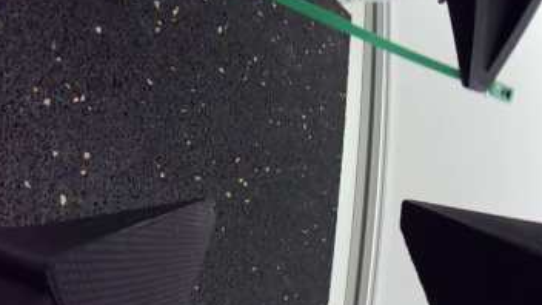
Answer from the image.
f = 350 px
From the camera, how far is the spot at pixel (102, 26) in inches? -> 8.0 inches
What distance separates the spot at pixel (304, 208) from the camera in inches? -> 15.7 inches
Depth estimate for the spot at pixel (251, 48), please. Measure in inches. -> 12.8 inches
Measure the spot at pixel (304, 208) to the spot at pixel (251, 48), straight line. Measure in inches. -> 7.4 inches
